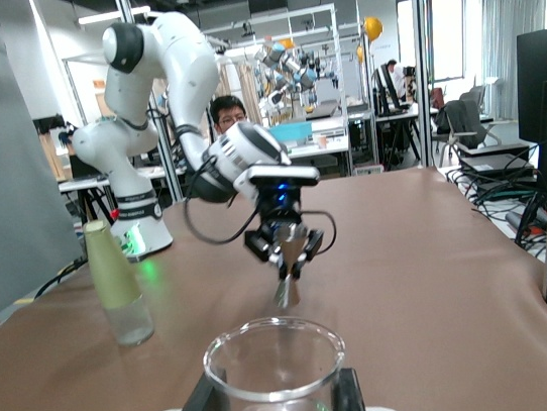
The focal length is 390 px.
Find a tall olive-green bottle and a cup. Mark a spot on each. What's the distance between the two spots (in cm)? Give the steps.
Tall olive-green bottle: at (112, 272), depth: about 68.5 cm
Cup: at (274, 369), depth: about 16.6 cm
Offset in the image plane: about 32.7 cm
Depth offset = 68.5 - 16.6 = 51.9 cm
Distance = sqrt(offset in the image plane^2 + depth offset^2) = sqrt(32.7^2 + 51.9^2) = 61.3 cm
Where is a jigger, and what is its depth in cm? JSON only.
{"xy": [291, 234], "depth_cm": 64.1}
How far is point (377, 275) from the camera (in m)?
0.847
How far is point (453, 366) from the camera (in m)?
0.552
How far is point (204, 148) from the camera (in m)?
0.748
